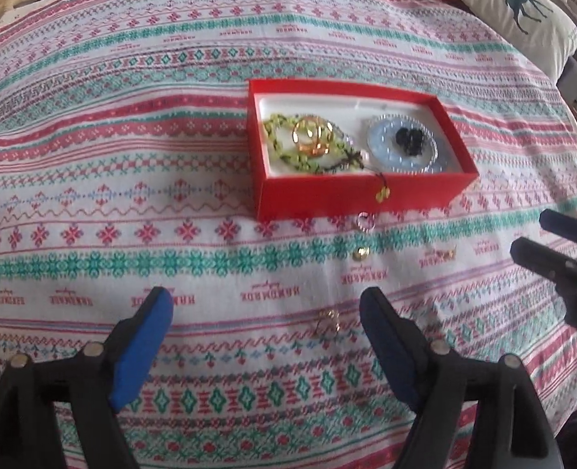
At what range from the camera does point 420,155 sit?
0.692 ft

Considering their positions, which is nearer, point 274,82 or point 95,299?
point 95,299

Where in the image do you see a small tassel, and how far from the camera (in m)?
(381,193), 0.181 m

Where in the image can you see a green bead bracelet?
(276, 140)

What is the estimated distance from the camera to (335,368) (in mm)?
174

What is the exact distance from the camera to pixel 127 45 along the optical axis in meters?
0.25

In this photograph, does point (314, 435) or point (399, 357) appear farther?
point (314, 435)

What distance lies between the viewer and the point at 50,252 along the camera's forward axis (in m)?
0.14

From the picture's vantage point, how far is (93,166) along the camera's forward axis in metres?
0.18

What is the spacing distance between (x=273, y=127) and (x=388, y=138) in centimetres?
9.5

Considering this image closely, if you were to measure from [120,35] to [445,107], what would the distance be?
427 millimetres

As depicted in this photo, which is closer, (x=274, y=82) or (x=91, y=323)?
(x=91, y=323)

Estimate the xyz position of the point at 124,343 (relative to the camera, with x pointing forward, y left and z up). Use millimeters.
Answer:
(71, 49, -34)

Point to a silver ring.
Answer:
(364, 221)

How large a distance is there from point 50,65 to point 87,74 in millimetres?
128

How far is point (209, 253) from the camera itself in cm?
18.7

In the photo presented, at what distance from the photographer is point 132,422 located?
0.422 feet

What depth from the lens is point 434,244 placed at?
0.22m

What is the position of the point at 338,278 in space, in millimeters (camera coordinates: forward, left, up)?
(198, -36, -31)

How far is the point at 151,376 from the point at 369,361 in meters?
0.14

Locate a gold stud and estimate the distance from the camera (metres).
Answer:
[359,254], 0.210 metres

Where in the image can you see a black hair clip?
(410, 138)
